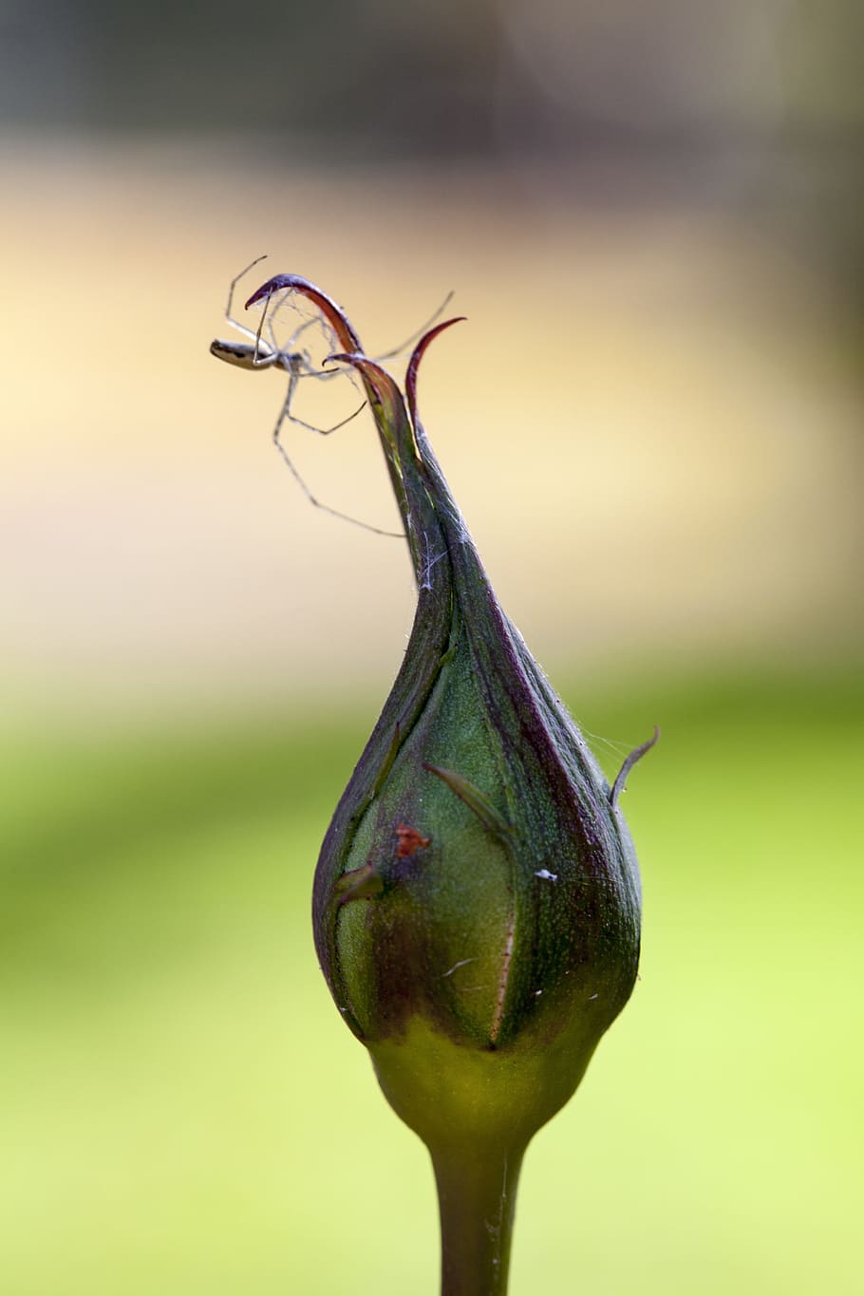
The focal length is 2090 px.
object width the spider near (295,371):
1 centimetre.
the spider near (295,371) camera depth:
10 centimetres.
